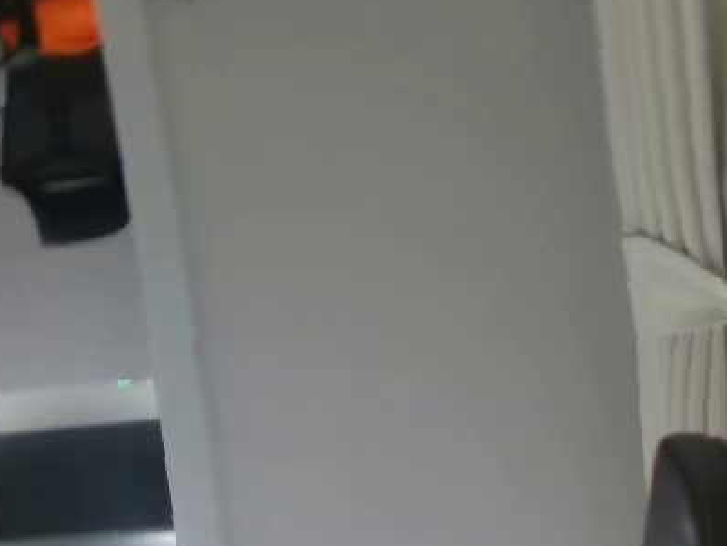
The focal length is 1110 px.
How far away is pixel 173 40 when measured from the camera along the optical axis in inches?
65.16

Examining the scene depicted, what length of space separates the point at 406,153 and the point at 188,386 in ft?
1.680

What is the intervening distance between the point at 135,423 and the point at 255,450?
90.96 inches

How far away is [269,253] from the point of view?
1690 millimetres

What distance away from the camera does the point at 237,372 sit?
173.8cm

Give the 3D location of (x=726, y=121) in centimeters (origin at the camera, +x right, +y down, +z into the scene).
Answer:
(38.3, -16.1, 118.2)

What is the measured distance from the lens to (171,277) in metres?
1.731

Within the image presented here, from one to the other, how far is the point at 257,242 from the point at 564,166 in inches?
18.72

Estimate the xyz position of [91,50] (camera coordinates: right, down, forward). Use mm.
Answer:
(-815, -669, 3349)

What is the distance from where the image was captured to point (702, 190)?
1.217 metres

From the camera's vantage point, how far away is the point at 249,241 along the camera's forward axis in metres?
1.695

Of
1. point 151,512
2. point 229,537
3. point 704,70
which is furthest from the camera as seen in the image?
point 151,512

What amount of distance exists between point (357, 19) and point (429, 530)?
2.546 feet

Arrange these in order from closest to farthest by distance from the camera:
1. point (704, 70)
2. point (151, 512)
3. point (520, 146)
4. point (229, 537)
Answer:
point (704, 70) → point (520, 146) → point (229, 537) → point (151, 512)

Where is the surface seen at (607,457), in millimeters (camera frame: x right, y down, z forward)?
(353, 267, 1615)

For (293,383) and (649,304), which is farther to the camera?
(293,383)

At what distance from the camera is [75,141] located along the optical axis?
342.0 cm

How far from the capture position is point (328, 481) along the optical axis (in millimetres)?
1737

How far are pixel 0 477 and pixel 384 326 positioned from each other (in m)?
2.739

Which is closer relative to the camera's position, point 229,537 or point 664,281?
point 664,281

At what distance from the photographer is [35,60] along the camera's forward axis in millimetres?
3406

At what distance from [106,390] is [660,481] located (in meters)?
3.984
